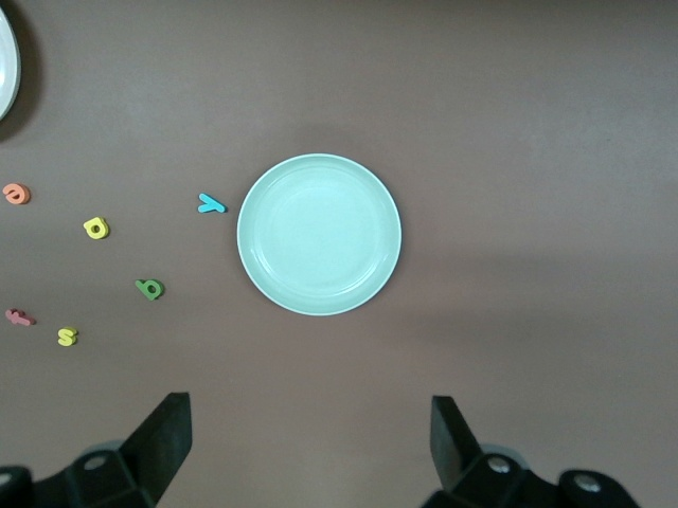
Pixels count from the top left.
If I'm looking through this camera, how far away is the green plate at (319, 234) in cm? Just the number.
51.5
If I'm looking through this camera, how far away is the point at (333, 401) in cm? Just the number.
56.9
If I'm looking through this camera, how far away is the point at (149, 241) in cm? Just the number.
52.7
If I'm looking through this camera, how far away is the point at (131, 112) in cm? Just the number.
49.4
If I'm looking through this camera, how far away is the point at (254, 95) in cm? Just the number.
48.8
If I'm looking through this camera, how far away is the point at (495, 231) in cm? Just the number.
51.8
